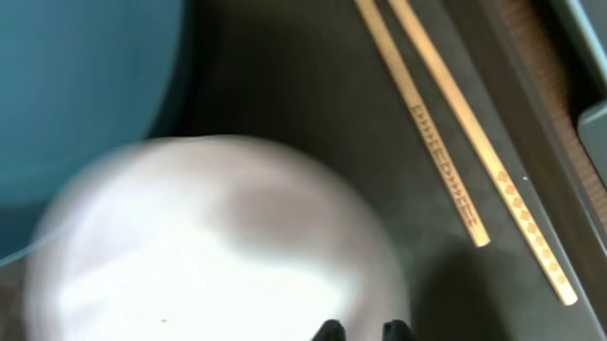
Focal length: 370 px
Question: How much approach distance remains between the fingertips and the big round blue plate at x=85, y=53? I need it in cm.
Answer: 11.9cm

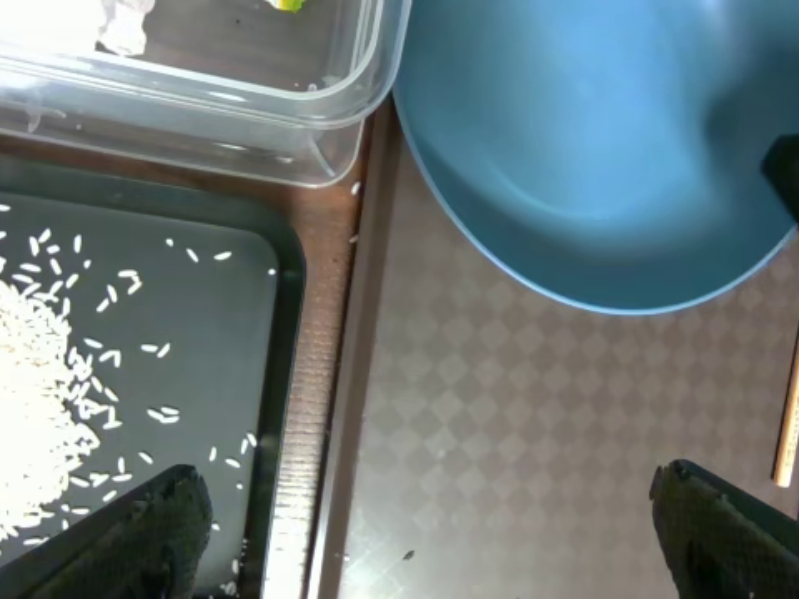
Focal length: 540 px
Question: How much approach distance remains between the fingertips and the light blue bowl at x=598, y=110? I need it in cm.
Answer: 20.2cm

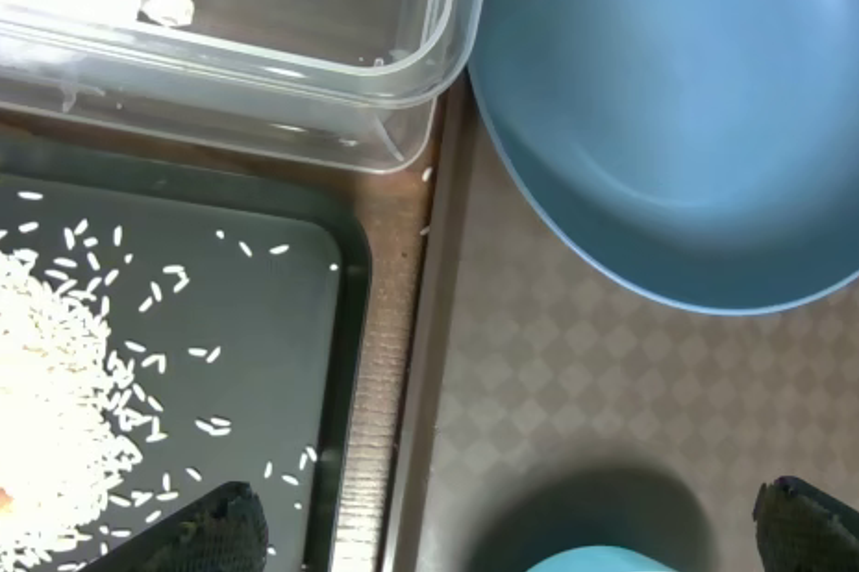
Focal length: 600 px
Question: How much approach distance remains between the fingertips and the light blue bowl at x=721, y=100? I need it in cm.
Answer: 20.3cm

